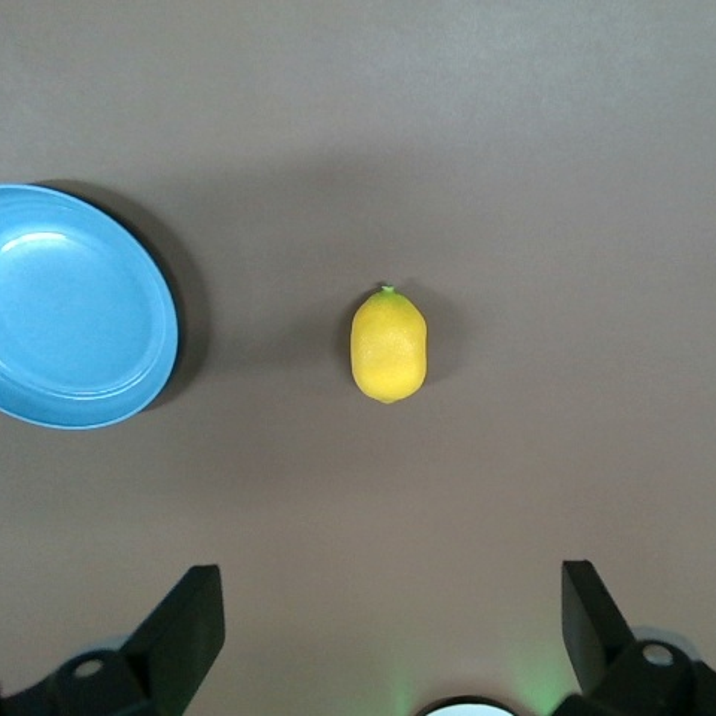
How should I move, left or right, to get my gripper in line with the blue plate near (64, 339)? Left.
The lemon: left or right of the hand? Left.
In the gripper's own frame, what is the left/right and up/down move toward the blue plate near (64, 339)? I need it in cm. 28.6 centimetres left, 4.1 centimetres up.
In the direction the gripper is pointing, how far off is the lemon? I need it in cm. About 26.6 centimetres.
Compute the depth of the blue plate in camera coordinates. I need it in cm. About 46.8 centimetres.
